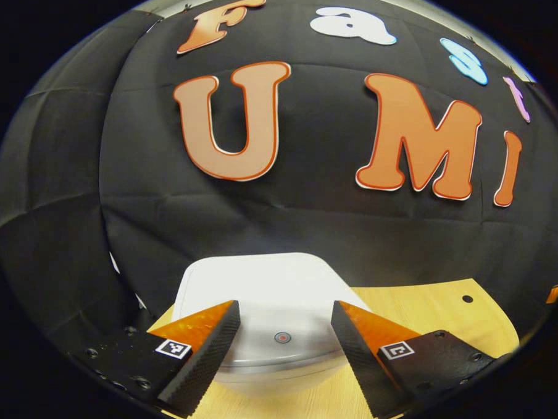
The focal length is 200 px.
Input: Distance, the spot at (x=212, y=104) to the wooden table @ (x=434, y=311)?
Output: 97.4 cm
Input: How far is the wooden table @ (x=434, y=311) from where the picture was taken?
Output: 42.5 cm
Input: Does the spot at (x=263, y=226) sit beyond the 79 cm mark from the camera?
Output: No
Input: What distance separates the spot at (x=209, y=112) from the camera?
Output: 41.1 cm
